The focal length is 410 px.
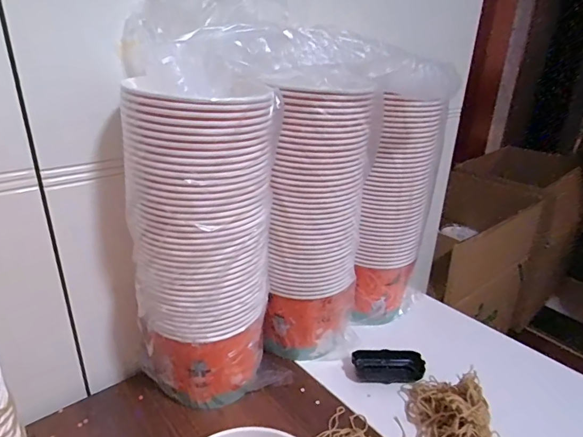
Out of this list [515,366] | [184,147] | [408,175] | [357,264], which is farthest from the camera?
[515,366]

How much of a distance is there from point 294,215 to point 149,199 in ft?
0.623

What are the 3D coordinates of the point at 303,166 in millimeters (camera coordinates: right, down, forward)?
(16, -66, 523)

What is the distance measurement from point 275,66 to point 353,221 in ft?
0.835

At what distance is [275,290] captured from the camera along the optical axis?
0.603 metres

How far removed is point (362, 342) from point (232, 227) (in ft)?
1.287

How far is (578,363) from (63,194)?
2.365 meters

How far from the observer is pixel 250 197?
0.464 m

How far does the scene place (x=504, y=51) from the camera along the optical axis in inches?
66.60

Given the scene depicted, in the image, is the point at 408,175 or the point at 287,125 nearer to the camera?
the point at 287,125

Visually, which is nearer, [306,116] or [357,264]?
[306,116]

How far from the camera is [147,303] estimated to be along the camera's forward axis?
0.506m

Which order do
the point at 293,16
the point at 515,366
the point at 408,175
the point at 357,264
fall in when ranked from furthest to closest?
the point at 293,16, the point at 515,366, the point at 357,264, the point at 408,175

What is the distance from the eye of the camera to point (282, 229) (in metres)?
0.560

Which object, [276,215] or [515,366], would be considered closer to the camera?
[276,215]

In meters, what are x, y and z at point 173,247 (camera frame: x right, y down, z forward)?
(-0.132, 0.032, 0.464)

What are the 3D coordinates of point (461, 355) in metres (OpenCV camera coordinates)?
(0.346, 0.279, 0.832)

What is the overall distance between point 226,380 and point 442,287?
34.45 inches

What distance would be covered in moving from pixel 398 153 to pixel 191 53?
328 millimetres

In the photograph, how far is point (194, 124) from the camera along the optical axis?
0.407m

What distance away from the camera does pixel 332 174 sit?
1.760 ft

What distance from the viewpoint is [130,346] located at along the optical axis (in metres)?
0.622

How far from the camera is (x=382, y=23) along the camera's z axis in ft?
3.461
